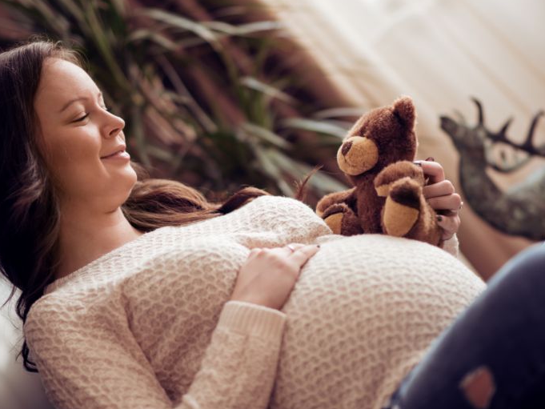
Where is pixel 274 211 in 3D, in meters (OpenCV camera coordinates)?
(0.00, 0.01, 0.97)

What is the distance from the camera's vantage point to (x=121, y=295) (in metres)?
0.81

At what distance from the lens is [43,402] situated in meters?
1.10

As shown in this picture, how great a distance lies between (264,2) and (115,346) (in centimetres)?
140

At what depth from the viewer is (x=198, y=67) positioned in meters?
1.73

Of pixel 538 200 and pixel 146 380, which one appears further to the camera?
pixel 538 200

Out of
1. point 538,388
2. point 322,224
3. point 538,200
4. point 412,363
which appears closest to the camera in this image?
point 538,388

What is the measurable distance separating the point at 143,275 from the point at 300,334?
0.24 metres

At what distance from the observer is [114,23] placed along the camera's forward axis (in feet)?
5.45

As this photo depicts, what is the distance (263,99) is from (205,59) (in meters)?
0.39

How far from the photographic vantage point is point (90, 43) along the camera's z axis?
1655 mm

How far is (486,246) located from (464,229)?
85 mm

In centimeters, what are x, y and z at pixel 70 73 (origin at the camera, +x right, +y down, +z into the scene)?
(-32, -21, 98)

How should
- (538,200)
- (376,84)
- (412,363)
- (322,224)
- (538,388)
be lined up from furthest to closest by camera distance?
(376,84) → (538,200) → (322,224) → (412,363) → (538,388)

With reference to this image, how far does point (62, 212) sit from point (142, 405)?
385 mm

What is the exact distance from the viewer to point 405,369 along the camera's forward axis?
25.5 inches

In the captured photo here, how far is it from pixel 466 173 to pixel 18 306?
112 centimetres

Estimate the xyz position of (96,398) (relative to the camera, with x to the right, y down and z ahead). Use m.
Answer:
(-0.21, 0.23, 0.72)

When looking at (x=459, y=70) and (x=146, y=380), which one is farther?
(x=459, y=70)

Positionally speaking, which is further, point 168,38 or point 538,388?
point 168,38

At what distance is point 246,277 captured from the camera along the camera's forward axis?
77cm

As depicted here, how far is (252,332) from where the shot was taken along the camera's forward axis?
0.70 metres

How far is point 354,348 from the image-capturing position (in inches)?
26.3
